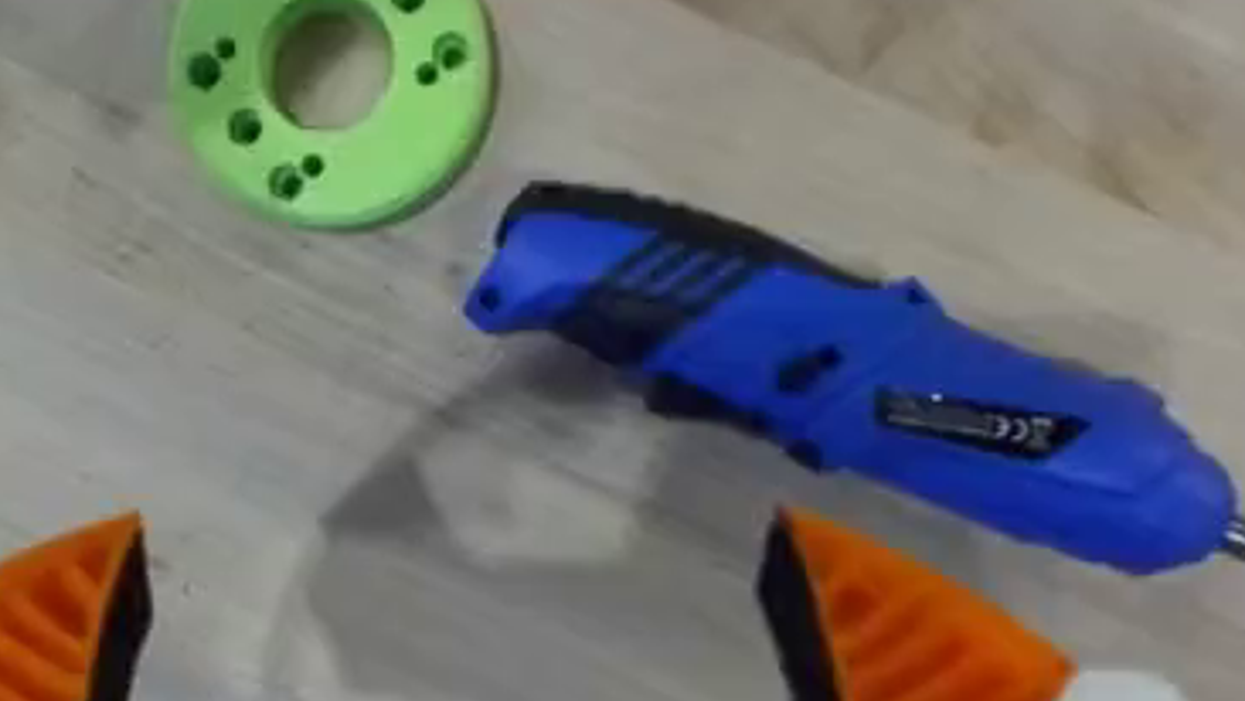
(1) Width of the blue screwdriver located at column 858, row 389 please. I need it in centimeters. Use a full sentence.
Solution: The span of the blue screwdriver located at column 858, row 389 from edge to edge is 5.1 cm.
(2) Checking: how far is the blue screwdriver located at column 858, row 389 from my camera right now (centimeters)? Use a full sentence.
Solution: The distance from the camera to the blue screwdriver located at column 858, row 389 is 31.3 cm.
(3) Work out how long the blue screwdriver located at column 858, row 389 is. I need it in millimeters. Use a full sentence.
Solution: The longest side of the blue screwdriver located at column 858, row 389 is approximately 198 mm.
